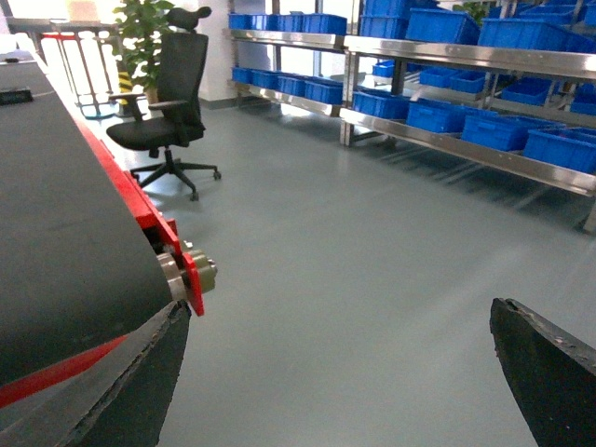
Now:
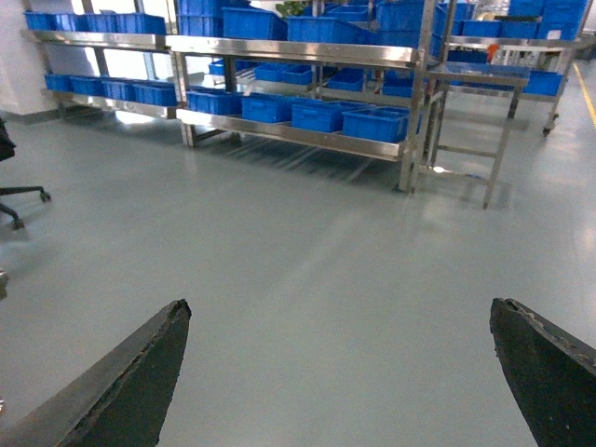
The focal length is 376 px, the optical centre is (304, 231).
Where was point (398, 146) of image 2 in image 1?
[593, 178]
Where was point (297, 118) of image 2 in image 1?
[469, 131]
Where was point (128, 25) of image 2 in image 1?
[313, 25]
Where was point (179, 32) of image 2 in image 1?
[359, 32]
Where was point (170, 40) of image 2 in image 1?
[349, 40]
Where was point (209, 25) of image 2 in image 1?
[392, 26]
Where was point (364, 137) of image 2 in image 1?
[550, 161]
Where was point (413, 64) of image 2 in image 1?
out of view
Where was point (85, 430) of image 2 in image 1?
on the gripper
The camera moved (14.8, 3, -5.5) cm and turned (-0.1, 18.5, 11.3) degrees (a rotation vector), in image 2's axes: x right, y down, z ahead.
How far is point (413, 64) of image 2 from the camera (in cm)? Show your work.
In image 1: out of view, so can't triangulate
Estimated depth ≈ 212.7 cm
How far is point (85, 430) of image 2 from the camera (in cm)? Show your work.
In image 1: it moves with the camera, so can't triangulate
Estimated depth ≈ 6.0 cm
